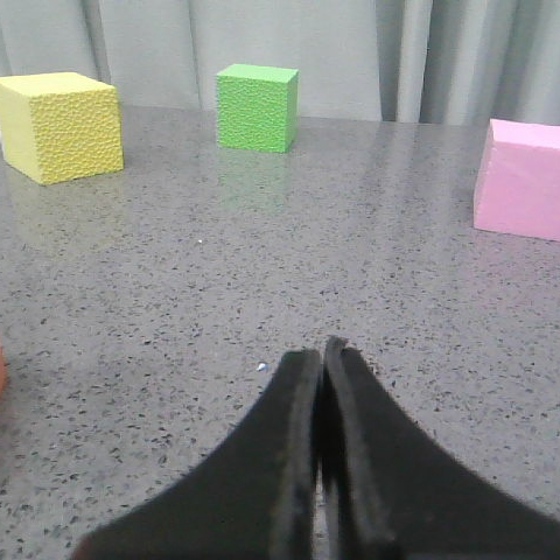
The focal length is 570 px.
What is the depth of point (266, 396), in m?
0.097
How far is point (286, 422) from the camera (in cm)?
8.7
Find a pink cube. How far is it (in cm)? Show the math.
Location: (538, 168)
Edges: (528, 236), (545, 125)
Size in the image = sqrt((545 - 528)**2 + (236 - 125)**2) = 112 px
True size ~ 7.5 cm
Depth = focal length * true size / size in the image = 570 * 7.5 / 112 = 38.2 cm
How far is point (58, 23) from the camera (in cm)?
56.2
